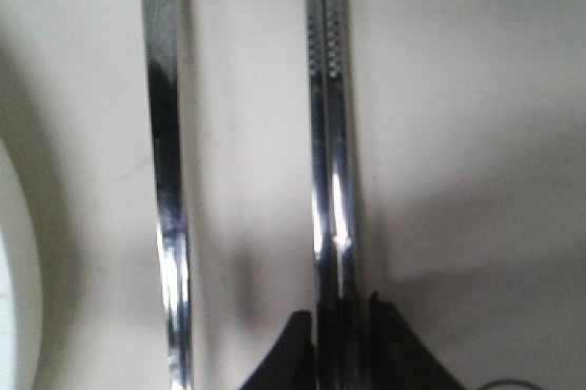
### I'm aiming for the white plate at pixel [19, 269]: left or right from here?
left

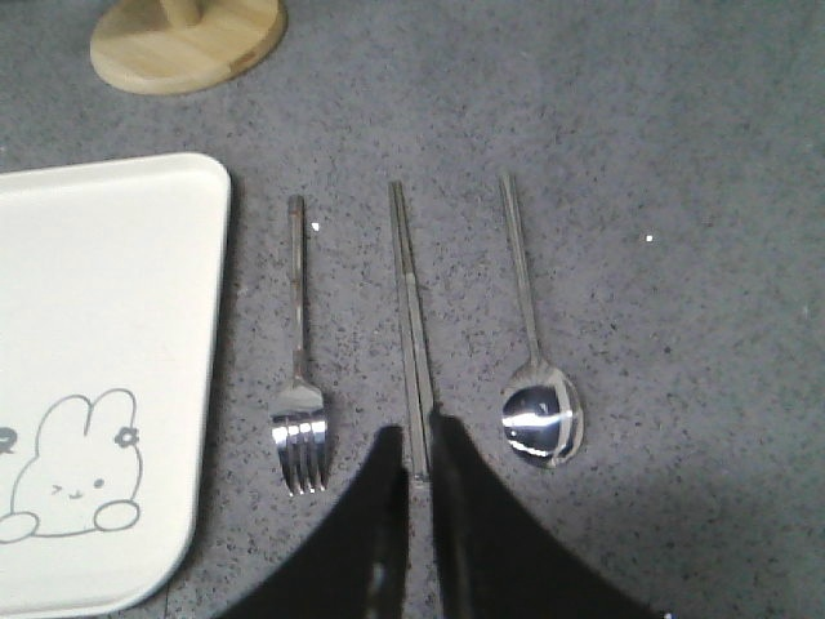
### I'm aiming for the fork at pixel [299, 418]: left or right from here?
left

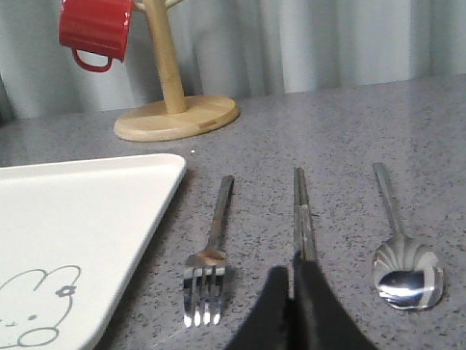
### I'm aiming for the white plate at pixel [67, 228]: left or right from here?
left

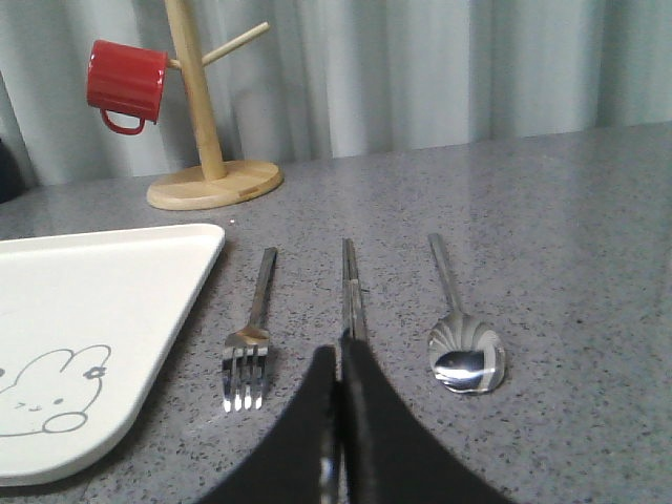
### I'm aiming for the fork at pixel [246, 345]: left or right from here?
left

